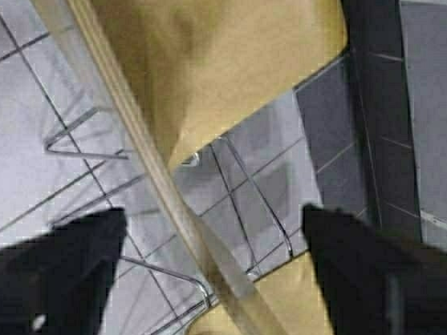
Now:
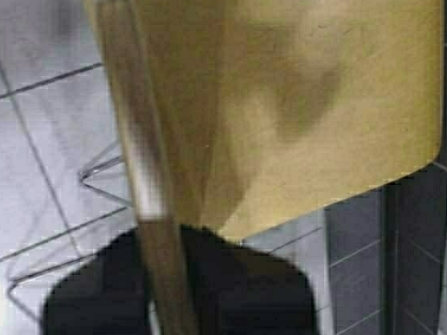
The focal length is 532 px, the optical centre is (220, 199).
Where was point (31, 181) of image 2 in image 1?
[50, 128]
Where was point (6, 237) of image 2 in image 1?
[37, 183]
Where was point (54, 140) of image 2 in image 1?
[63, 87]
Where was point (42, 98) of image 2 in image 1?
[47, 50]
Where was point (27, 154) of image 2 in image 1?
[42, 103]
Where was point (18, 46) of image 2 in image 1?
[18, 4]
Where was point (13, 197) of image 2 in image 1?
[37, 145]
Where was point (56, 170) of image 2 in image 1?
[70, 115]
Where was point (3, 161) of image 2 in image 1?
[23, 113]
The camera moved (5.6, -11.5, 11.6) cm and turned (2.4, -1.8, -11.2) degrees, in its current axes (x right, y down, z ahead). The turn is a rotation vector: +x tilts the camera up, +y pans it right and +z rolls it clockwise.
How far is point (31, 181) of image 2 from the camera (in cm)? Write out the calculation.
Same point in image 1: (50, 128)
Lens distortion: small
Without the rotation = (50, 128) rotated by (-2.4, 1.8, 11.2) degrees = (84, 121)
Shift in y = 121 - 181 = -60 px
Pixels from centre = 121 - 199 = -78 px
Depth = (focal length × move down - pixels from centre × move ahead) / shift = (532 × (-11.5) - (-78) × 11.6) / (-60) = (-6118 - (-904.8)) / (-60) = -5213.2 / (-60) = 86.9 cm
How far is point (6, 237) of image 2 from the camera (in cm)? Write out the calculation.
Same point in image 1: (37, 183)
Lens distortion: small
Without the rotation = (37, 183) rotated by (-2.4, 1.8, 11.2) degrees = (60, 172)
Shift in y = 172 - 237 = -65 px
Pixels from centre = 172 - 199 = -27 px
Depth = (focal length × move down - pixels from centre × move ahead) / shift = (532 × (-11.5) - (-27) × 11.6) / (-65) = (-6118 - (-313.2)) / (-65) = -5804.8 / (-65) = 89.3 cm
